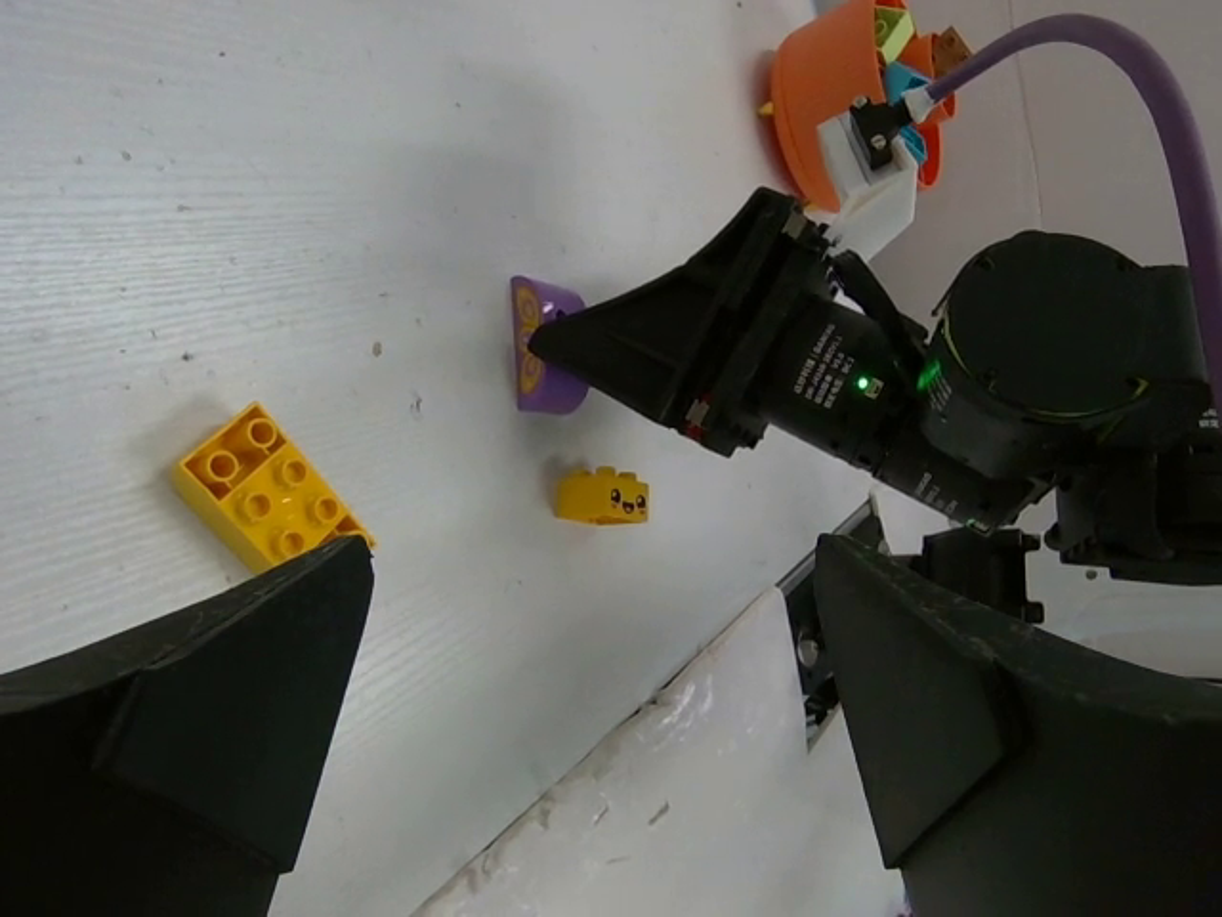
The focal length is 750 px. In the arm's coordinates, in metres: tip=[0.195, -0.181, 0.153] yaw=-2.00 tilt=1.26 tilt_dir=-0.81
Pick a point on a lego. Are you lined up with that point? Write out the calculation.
Lego: at (249, 482)
Spot straight below the gripper: (254, 578)
Gap right in the picture ≈ -0.012 m
Gap up in the picture ≈ 0.029 m
Picture right, in the arm's axes = (cos(yaw), sin(yaw)) = (cos(-2.00), sin(-2.00)) = (-0.416, -0.909)
Picture up, in the arm's axes = (-sin(yaw), cos(yaw)) = (0.909, -0.416)
Move = gap right × picture right + gap up × picture up = -0.012 × (-0.416, -0.909) + 0.029 × (0.909, -0.416) = (0.031, -0.001) m
New position = tip + move = (0.195, -0.181) + (0.031, -0.001) = (0.226, -0.182) m
Length of the move = √(0.031² + (-0.001)²) = 0.031 m
Lined up (within 0.02 m)? 0.031 ≥ 0.02, so no
